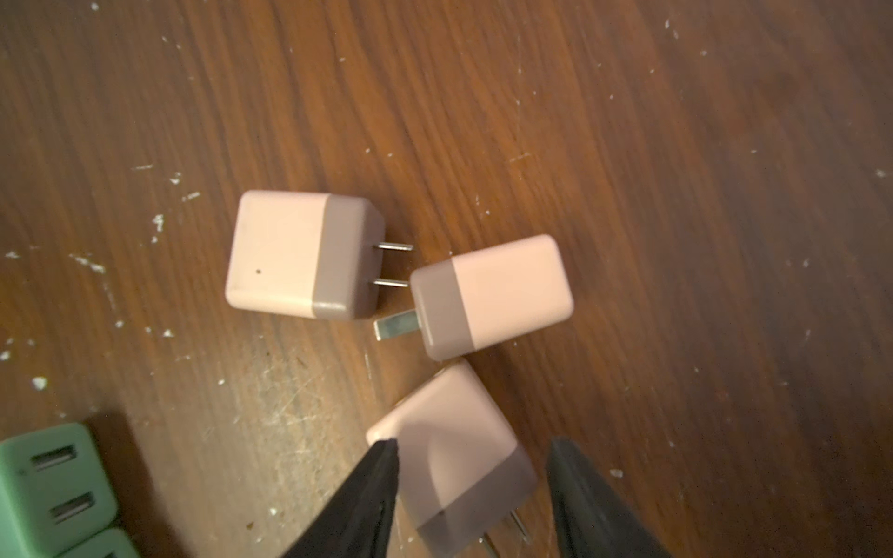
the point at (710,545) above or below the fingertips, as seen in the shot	Below.
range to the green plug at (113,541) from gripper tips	13.7 centimeters.
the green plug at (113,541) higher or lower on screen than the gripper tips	Lower.
